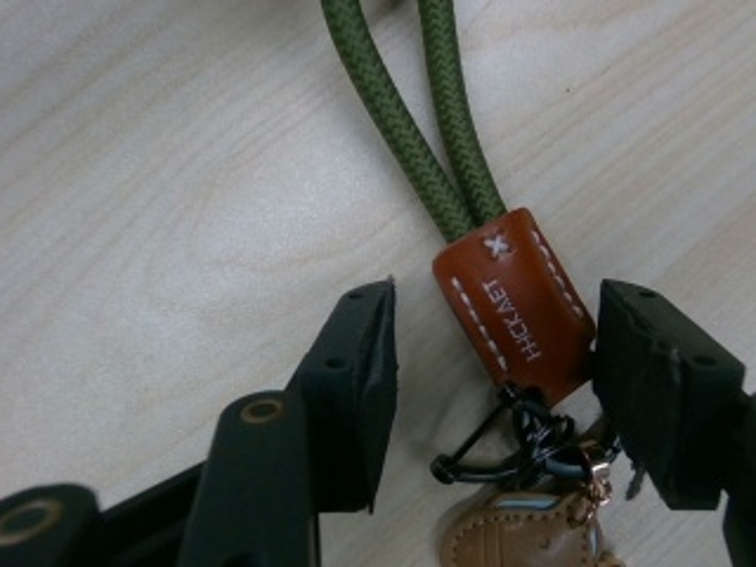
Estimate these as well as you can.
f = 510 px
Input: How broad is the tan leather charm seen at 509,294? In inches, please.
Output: 1.0
